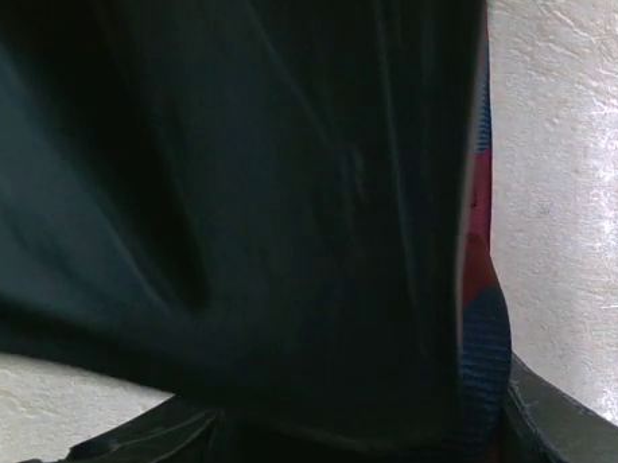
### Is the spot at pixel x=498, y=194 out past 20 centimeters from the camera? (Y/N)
N

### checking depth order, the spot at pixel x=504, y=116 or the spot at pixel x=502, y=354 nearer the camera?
the spot at pixel x=502, y=354

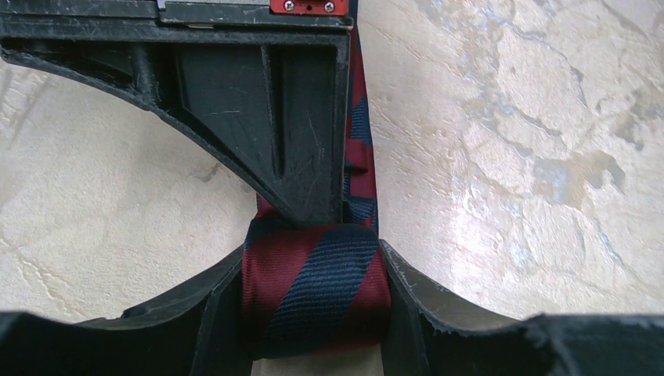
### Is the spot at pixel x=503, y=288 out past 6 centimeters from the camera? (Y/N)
Y

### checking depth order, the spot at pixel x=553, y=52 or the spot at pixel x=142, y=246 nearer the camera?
the spot at pixel x=142, y=246

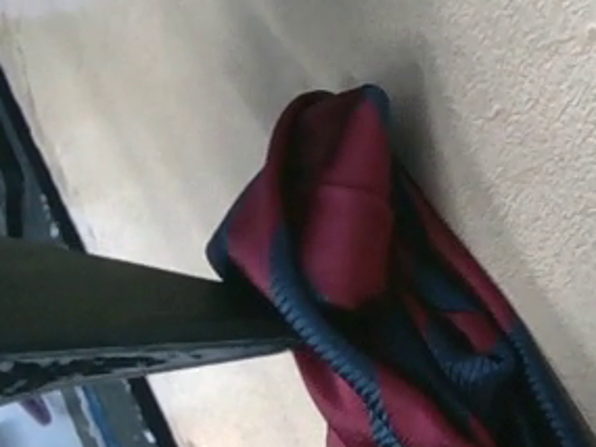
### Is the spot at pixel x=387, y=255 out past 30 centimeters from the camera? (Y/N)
N

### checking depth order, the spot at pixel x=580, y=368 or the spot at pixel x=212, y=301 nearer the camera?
the spot at pixel x=580, y=368

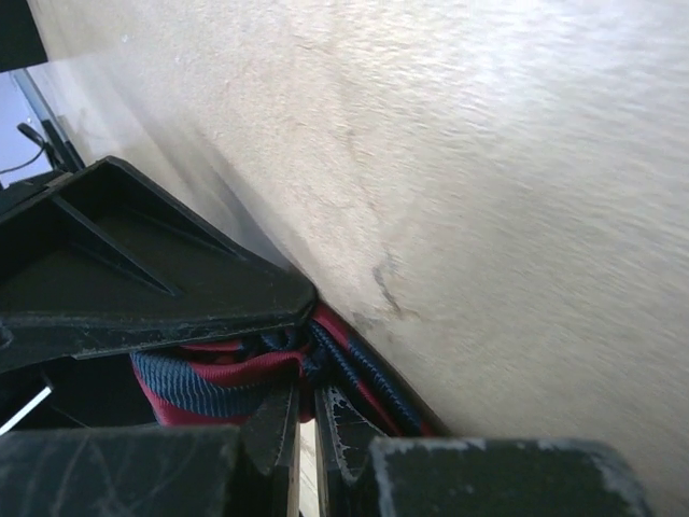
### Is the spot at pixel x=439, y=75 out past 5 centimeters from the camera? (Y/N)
Y

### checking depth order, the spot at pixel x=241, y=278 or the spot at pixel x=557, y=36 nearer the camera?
the spot at pixel x=557, y=36

